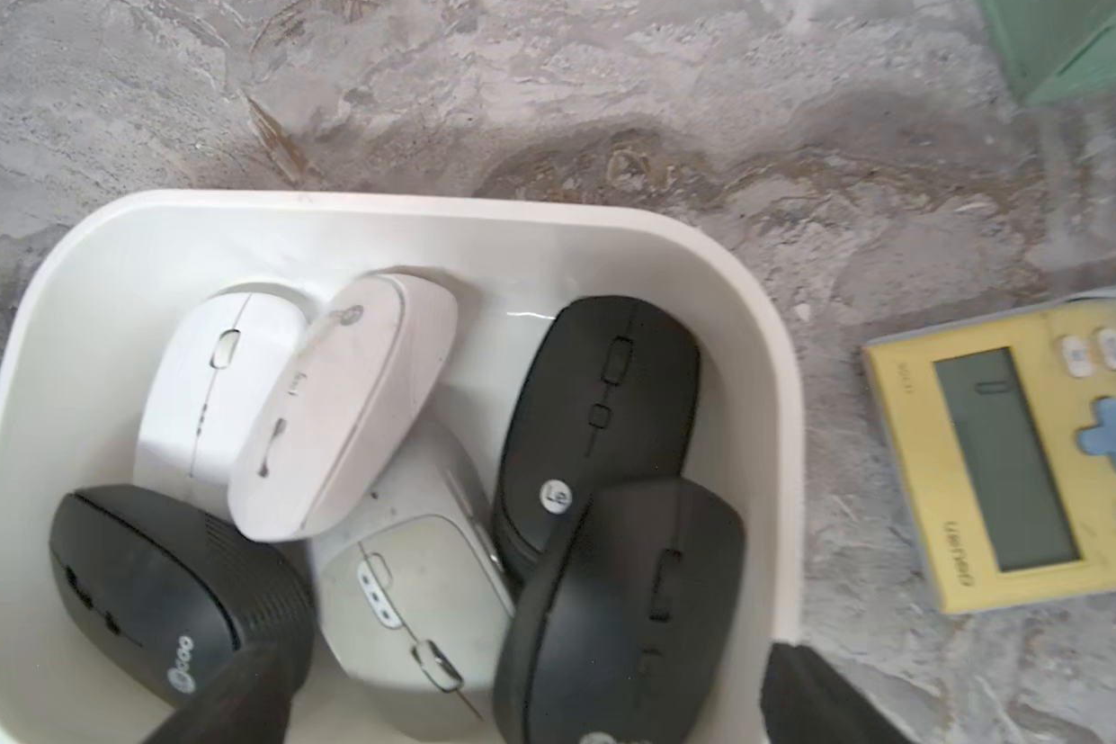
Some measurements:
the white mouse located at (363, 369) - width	4.6 cm
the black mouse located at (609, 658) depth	16.3 cm
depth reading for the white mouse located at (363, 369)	18.9 cm
